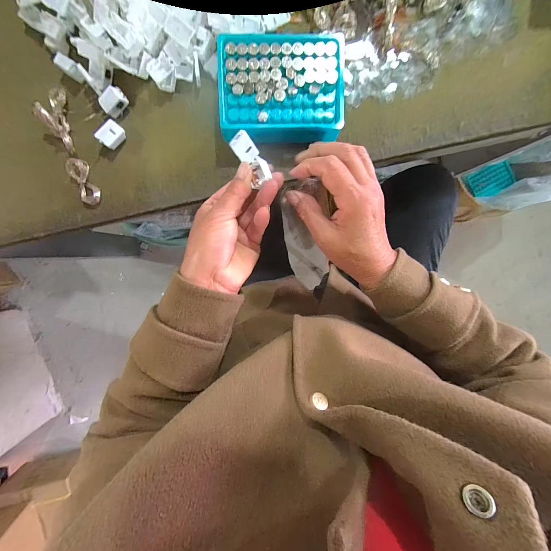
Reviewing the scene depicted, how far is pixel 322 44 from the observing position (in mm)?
259

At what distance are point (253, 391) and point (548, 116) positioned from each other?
0.459 m

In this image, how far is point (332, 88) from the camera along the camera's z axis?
26.6cm

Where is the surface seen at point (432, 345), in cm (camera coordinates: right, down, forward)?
(16.5, 7.3, 26.6)

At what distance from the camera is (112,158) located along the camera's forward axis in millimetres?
296

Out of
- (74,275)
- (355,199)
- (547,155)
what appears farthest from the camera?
(74,275)

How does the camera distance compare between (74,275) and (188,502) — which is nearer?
(188,502)

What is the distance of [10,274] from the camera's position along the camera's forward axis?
93.4 centimetres

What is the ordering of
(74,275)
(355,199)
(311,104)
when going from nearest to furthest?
(355,199) → (311,104) → (74,275)

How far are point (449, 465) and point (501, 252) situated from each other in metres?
1.259

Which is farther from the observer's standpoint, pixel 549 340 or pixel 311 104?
pixel 549 340

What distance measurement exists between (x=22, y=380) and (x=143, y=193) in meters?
1.019

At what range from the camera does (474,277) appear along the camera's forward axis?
40.98 inches

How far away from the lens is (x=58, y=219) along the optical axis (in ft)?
0.980

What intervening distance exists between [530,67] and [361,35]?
208mm

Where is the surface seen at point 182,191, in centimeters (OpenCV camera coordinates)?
(-11.2, -10.1, 30.5)

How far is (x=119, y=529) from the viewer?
0.133 meters

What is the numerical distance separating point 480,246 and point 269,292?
1.043m

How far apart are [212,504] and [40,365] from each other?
115.9 centimetres

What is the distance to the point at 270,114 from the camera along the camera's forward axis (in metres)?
0.272

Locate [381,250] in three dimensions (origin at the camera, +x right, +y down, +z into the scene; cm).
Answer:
(10.2, -2.4, 24.5)

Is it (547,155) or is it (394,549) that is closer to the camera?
(394,549)

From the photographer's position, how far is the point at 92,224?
29.6cm
